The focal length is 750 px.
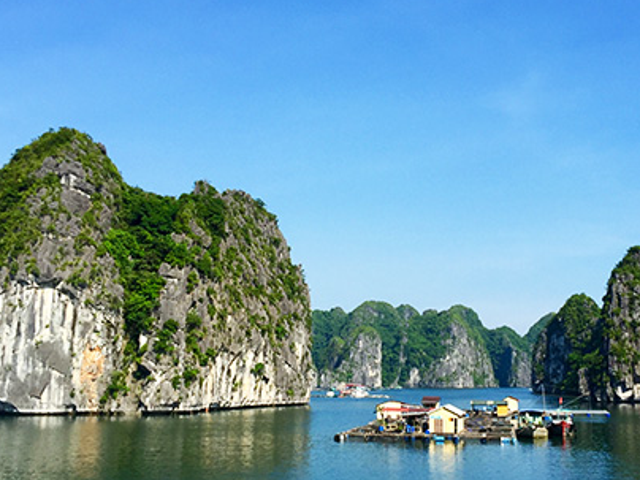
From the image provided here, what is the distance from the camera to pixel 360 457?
235ft

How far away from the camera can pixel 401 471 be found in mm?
62357

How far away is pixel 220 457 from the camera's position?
67.3 meters

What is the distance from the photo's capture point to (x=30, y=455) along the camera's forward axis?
66.0m

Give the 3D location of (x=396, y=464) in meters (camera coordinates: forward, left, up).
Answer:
(66.20, -6.87, -20.12)

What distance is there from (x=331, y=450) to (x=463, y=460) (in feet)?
47.1

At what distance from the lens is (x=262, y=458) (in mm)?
67471

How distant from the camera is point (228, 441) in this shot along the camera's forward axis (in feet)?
262

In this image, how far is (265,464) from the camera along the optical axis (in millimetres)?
63709

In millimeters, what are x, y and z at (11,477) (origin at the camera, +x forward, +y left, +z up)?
(55221, 21939, -17064)

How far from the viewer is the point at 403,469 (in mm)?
63245

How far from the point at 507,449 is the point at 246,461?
29.3 metres

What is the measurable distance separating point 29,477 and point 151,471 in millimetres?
8514

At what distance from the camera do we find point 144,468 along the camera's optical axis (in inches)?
2354

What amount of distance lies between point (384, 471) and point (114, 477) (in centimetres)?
2149

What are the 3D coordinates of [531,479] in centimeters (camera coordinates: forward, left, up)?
(5753, -1662, -1886)

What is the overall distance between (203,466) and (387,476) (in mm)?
14933
